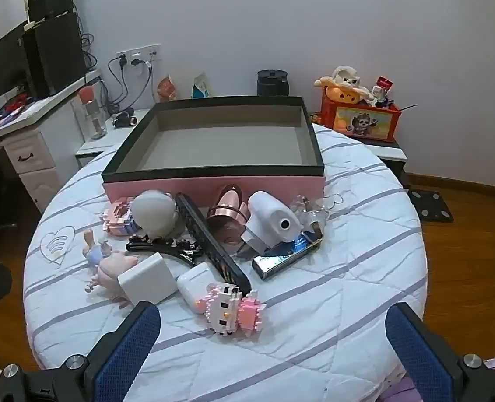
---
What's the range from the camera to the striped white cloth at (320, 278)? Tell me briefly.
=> 10.0in or so.
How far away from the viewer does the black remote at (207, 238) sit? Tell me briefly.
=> 10.1in, roughly.
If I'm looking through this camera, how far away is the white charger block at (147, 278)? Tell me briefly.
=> Roughly 9.2in.
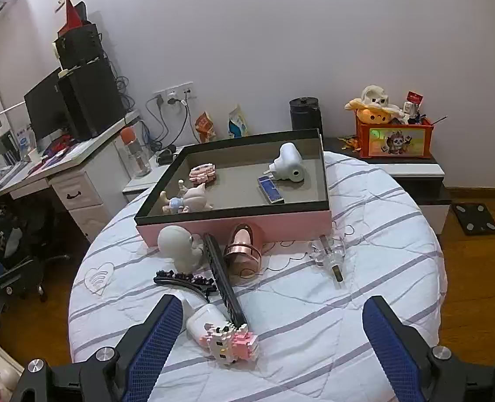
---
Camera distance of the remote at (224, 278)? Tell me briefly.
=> Maybe 11.0in.
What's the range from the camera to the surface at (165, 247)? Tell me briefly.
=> Approximately 12.9in.
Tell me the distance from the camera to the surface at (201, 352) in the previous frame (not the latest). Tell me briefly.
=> Estimated at 8.0in.
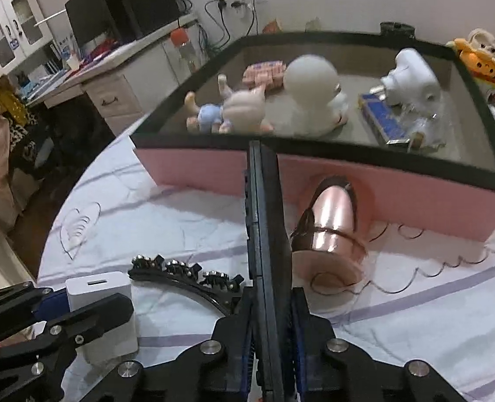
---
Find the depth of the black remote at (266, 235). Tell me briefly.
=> Somewhere near 3.9in.
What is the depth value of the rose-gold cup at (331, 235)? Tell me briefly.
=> The camera is 5.2in from the rose-gold cup at (331, 235).
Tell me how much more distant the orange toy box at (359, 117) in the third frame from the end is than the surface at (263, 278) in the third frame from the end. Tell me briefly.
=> Looks like 30.7in.
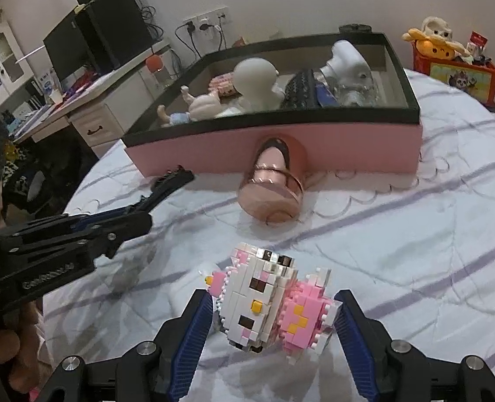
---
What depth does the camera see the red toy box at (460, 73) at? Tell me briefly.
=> The camera is 25.7in from the red toy box at (460, 73).
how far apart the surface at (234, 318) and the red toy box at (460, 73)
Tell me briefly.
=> I get 41.7in.
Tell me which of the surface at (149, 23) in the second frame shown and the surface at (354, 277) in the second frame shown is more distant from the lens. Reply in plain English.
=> The surface at (149, 23) in the second frame shown, I'd say.
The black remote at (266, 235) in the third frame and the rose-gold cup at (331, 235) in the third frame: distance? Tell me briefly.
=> Looks like 1.9in.
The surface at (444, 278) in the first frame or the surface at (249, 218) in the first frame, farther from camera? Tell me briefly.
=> Farther: the surface at (444, 278) in the first frame
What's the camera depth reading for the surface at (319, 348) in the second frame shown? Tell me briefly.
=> 8.9in, roughly.
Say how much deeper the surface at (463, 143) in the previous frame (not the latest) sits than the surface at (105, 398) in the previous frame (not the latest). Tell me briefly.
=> About 5.1in.
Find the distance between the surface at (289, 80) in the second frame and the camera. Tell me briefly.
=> It's 46.8in away.
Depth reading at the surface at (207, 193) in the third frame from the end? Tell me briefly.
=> It's about 19.4in away.
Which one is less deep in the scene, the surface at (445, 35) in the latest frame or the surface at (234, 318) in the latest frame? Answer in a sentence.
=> The closer one is the surface at (234, 318) in the latest frame.
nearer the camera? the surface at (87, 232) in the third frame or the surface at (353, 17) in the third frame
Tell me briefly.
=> That's the surface at (87, 232) in the third frame.
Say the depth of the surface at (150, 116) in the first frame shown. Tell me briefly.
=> About 18.4in from the camera.
